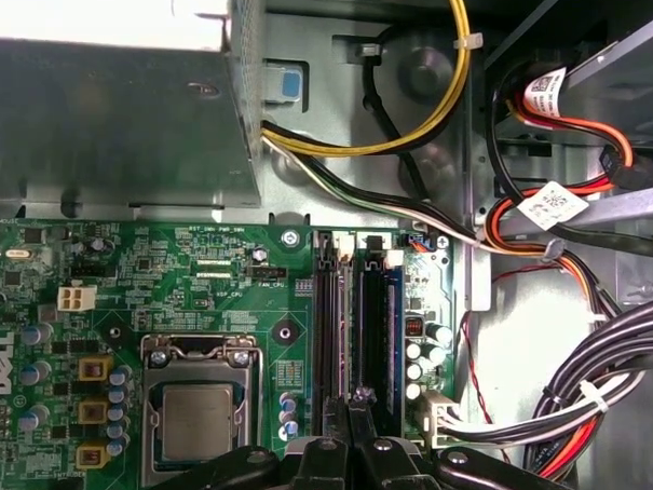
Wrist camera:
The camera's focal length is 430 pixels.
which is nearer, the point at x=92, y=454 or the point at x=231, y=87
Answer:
The point at x=231, y=87.
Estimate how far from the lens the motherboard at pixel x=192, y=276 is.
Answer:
19.3 cm.
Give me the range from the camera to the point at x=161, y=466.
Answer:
18.1 cm.
